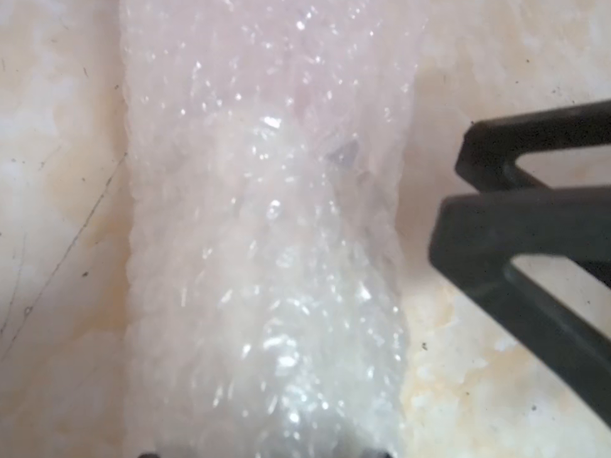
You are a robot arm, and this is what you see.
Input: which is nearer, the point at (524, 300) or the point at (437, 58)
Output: the point at (524, 300)
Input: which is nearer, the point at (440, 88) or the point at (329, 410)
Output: the point at (329, 410)
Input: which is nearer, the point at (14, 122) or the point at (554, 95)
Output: the point at (14, 122)
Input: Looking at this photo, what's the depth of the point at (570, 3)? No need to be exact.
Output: approximately 329 millimeters
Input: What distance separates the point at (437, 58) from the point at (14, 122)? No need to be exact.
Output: approximately 210 millimeters
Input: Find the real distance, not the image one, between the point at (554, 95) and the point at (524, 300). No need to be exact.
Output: approximately 242 millimeters
